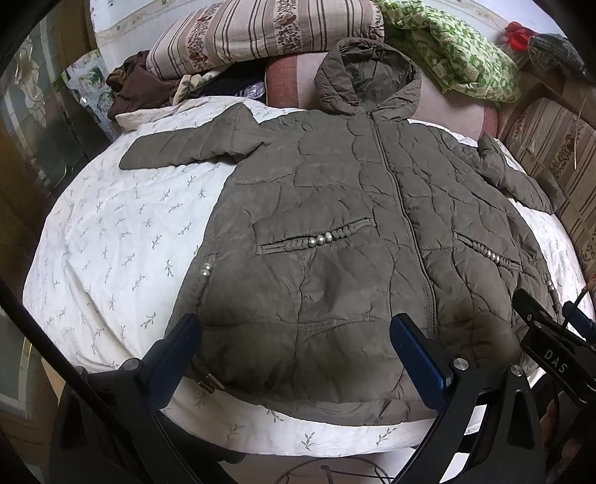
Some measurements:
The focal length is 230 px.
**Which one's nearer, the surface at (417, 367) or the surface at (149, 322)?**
surface at (417, 367)

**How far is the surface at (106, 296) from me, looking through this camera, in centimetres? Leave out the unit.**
23.4

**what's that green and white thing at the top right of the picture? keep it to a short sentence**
it looks like a pillow with a green and white leafy pattern.

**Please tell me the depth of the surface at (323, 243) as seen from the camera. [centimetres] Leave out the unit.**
24.6

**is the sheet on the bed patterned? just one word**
yes

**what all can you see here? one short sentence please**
there's a quilted hooded jacket on a bed with a white patterned sheet, some pillows and clothes behind it, and black gripper jaws with blue tips in front.

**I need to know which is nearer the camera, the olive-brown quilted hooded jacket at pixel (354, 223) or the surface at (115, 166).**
olive-brown quilted hooded jacket at pixel (354, 223)

